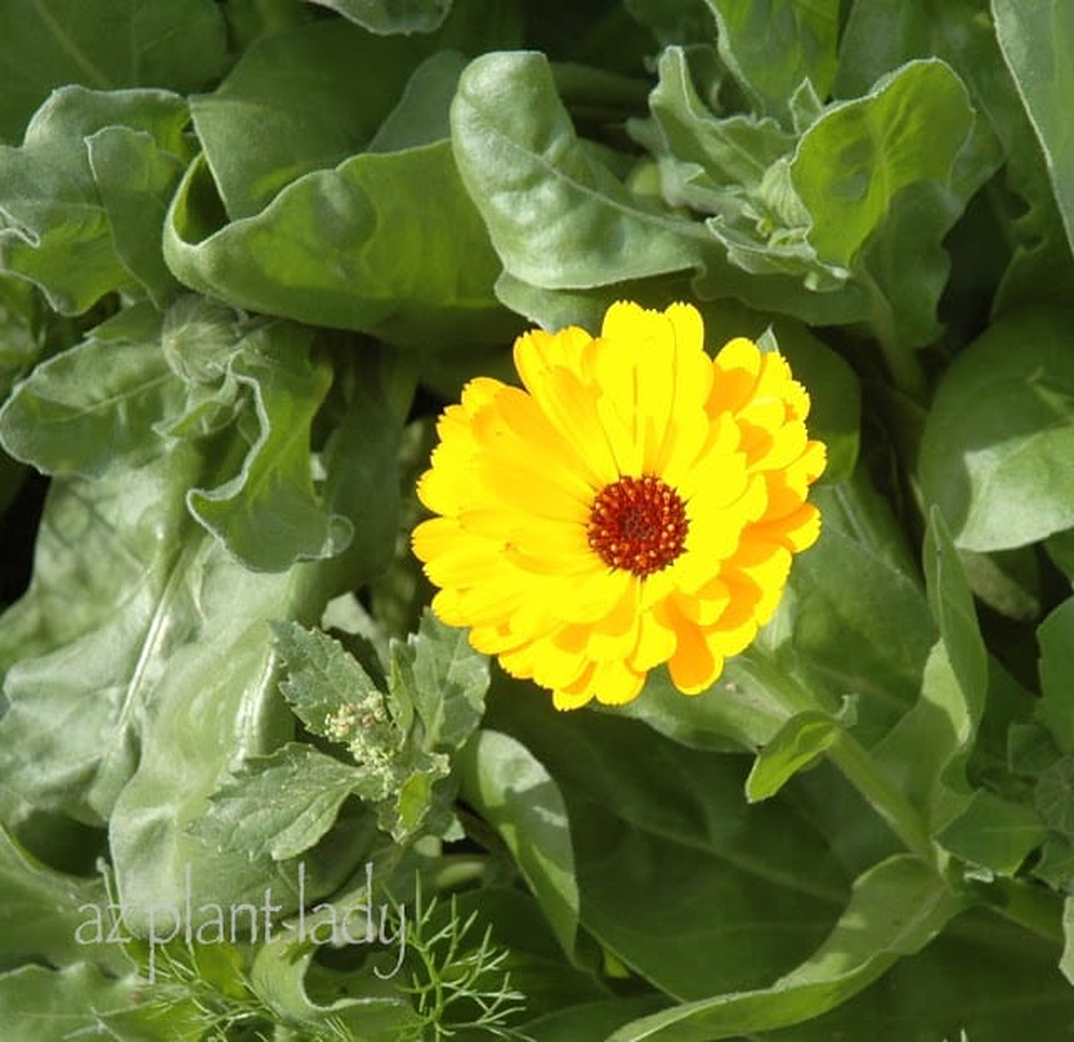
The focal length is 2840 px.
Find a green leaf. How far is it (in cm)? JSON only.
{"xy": [678, 853], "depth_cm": 49.2}
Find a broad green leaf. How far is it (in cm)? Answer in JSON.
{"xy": [210, 744], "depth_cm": 48.1}
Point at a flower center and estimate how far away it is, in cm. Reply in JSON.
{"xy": [638, 524], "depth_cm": 40.3}
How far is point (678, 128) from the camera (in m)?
0.46
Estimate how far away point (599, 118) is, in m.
0.52
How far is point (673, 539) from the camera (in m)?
0.40
